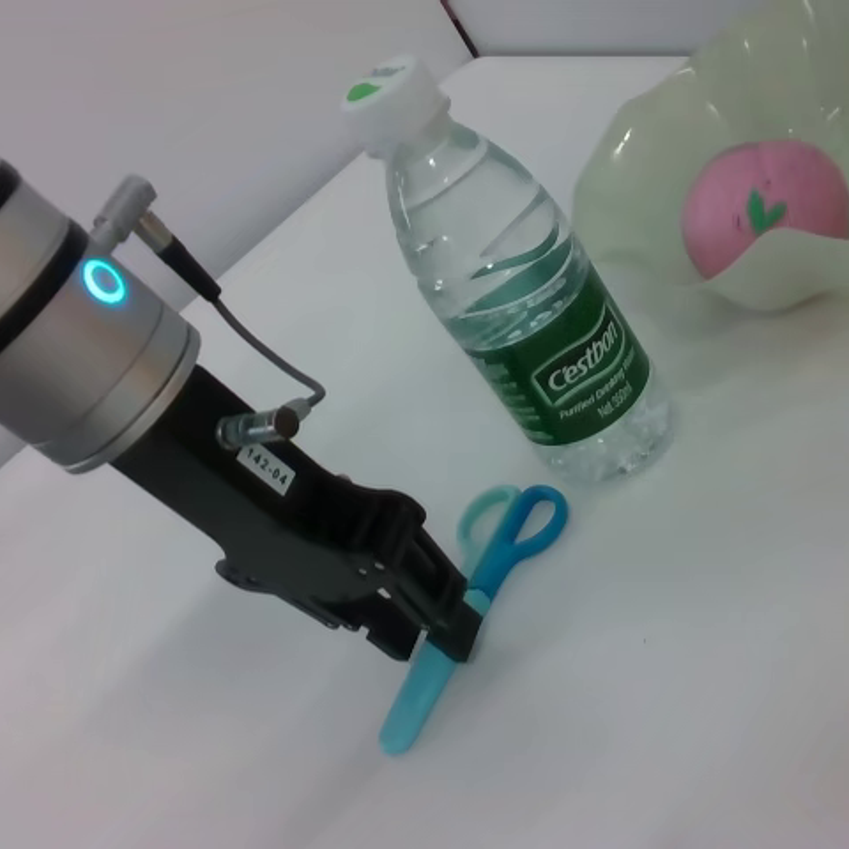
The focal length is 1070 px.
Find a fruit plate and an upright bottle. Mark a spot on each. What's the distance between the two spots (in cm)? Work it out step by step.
Fruit plate: pixel (646, 160), depth ≈ 53.3 cm
Upright bottle: pixel (513, 292), depth ≈ 36.1 cm
Difference in the image plane ≈ 10.9 cm
Depth difference = 53.3 − 36.1 = 17.2 cm
Straight-line distance = √(difference in the image plane² + depth difference²) = √(10.9² + 17.2²) = 20.4 cm
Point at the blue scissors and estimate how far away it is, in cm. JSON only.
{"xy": [471, 593], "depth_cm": 41.2}
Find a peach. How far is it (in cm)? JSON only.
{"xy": [768, 202], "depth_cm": 43.0}
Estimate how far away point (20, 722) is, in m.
0.530
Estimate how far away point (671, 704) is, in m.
0.342
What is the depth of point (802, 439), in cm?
39.5
